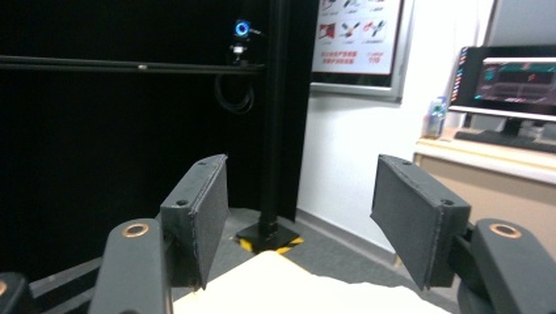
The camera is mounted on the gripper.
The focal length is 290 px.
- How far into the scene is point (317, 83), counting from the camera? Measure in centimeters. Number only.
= 166.8
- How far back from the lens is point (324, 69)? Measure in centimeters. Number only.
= 162.4
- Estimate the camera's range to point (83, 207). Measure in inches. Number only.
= 45.4
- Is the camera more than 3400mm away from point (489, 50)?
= No.
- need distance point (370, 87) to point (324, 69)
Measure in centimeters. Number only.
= 29.5
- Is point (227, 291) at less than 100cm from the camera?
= Yes.
